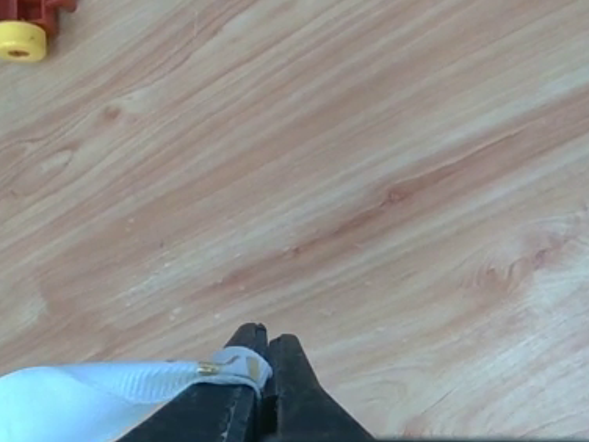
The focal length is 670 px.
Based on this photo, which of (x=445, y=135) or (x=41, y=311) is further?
(x=41, y=311)

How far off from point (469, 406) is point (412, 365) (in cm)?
3.1

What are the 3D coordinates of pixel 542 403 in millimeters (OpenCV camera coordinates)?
(111, 81, 294)

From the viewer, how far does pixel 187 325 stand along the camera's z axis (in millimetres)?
344

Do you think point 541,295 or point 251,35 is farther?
point 251,35

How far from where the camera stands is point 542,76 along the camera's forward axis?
1.007 feet

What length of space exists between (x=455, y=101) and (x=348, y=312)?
11.1 centimetres

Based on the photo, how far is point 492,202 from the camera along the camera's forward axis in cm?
30.8

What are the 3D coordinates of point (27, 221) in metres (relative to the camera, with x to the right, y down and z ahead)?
(-0.149, 0.001, 0.374)

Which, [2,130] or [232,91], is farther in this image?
[2,130]

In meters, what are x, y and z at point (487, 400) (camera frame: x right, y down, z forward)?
(0.088, 0.082, 0.301)

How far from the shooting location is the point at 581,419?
29.0 cm

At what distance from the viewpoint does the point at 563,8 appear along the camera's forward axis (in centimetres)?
30.7

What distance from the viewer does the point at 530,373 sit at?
0.974 ft

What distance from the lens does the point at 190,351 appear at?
13.46 inches

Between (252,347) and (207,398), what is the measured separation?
0.030 meters

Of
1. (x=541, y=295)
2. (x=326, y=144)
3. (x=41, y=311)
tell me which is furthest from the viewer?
(x=41, y=311)

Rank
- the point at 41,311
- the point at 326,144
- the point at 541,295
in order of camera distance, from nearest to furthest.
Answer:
the point at 541,295 < the point at 326,144 < the point at 41,311

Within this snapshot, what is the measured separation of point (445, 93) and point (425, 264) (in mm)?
80

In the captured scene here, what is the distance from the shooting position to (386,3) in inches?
12.97

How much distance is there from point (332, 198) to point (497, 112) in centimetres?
8.6

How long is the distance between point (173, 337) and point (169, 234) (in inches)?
2.11

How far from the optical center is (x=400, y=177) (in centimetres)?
32.1
